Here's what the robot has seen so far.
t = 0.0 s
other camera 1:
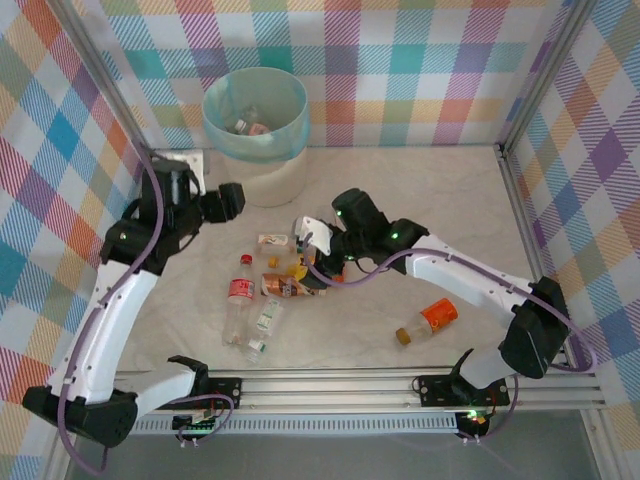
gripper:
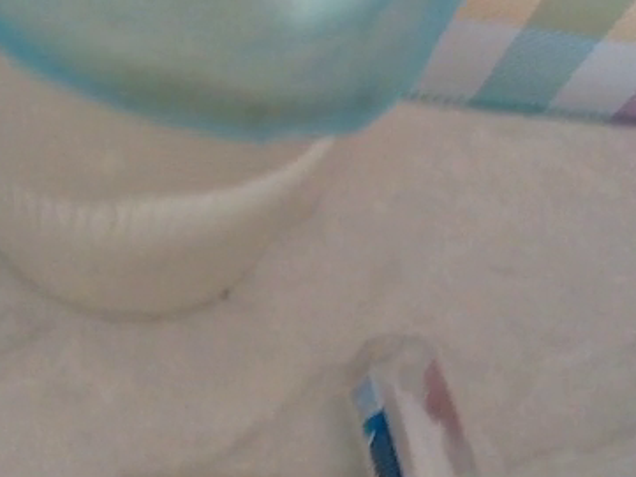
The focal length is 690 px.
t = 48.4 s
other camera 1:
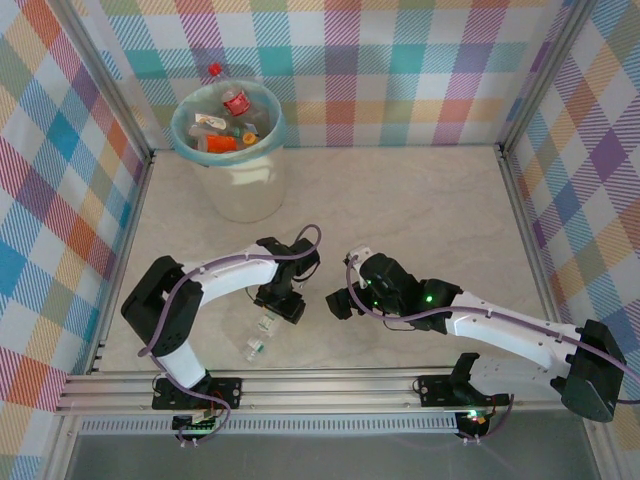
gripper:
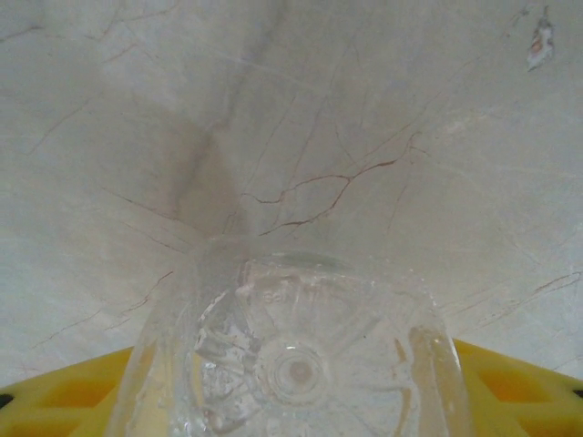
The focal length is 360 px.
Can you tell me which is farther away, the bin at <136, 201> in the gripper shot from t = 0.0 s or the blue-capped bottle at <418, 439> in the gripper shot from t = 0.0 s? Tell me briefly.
It's the blue-capped bottle.
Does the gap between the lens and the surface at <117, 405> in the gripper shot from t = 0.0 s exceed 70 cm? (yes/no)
no
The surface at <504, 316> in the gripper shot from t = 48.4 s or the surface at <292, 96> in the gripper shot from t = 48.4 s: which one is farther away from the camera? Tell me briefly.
The surface at <504, 316> in the gripper shot from t = 48.4 s, it's more distant.
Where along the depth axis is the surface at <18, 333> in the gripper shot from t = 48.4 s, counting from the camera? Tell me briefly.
Roughly 12.7 cm.
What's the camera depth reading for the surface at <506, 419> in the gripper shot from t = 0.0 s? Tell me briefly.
Maybe 52.1 cm.
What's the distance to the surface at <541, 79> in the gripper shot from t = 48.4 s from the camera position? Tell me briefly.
Roughly 7.7 cm.
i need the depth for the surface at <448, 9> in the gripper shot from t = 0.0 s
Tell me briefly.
It's about 29.3 cm away.
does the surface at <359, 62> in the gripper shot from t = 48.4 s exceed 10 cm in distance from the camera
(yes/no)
no
